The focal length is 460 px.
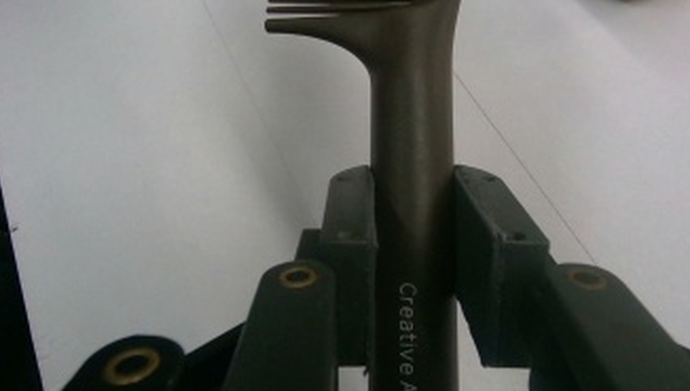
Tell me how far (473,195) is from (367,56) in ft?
0.12

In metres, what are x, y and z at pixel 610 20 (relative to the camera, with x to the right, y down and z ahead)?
(0.141, -0.093, 0.233)

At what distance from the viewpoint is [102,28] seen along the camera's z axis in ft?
0.76

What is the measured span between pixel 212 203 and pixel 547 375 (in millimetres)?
155

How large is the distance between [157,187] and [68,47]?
93 mm

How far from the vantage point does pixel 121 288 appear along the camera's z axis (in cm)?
18.0

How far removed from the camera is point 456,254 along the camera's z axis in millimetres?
89

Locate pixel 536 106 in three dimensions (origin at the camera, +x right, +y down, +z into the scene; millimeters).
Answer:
(90, -42, 211)

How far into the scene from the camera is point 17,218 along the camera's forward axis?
0.19m

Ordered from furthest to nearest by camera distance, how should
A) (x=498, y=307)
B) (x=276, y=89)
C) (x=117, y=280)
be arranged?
(x=276, y=89) > (x=117, y=280) > (x=498, y=307)

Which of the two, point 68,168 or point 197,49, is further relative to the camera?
point 197,49

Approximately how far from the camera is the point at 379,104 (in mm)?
91

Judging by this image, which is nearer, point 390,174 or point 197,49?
point 390,174

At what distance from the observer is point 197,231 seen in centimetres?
18.9

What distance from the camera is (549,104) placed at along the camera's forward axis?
0.21 metres

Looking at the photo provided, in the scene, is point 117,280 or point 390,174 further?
point 117,280

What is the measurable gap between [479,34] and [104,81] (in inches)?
7.20

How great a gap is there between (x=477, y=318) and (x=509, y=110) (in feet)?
0.51

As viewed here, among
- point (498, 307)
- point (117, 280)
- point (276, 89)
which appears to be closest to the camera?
point (498, 307)

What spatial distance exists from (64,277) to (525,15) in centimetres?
24.4

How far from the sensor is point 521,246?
0.07m

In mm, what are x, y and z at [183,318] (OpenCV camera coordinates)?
(-60, 45, 175)

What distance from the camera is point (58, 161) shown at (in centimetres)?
20.2
